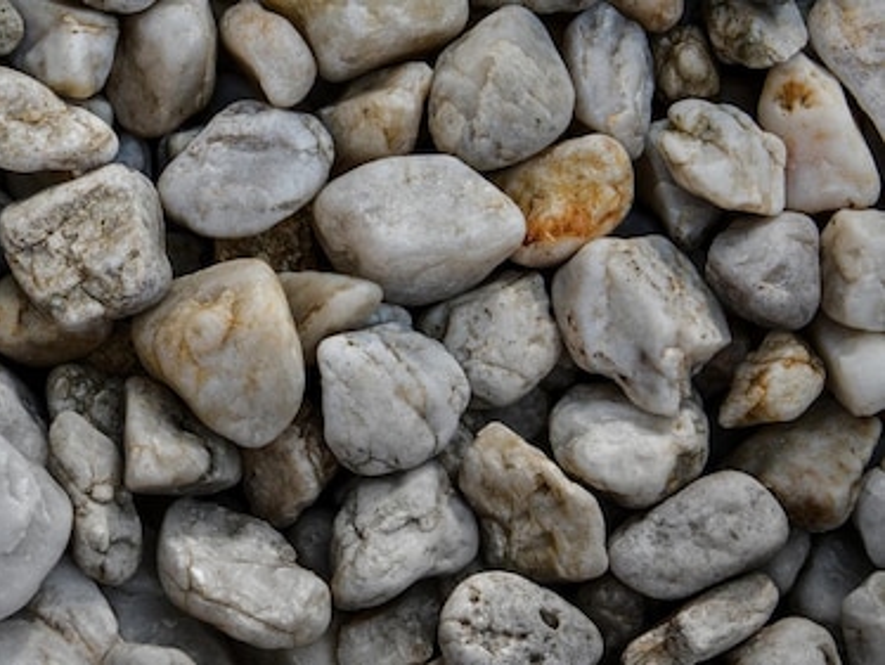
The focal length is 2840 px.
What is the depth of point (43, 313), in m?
0.536
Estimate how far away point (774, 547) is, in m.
0.533
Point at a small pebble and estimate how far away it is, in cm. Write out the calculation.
Position in the image: (240, 576)
Edges: (162, 524), (323, 633)
Span in pixels = √((323 − 162)² + (633 − 524)²) = 194 px
Physical span ≈ 3.6 cm
Distance from the camera = focal length × physical span / span in pixels = 2840 × 3.6 / 194 = 52.7 cm
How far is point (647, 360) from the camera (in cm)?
53.5
